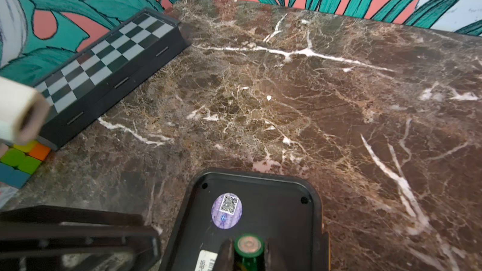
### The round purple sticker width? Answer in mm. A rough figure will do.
23

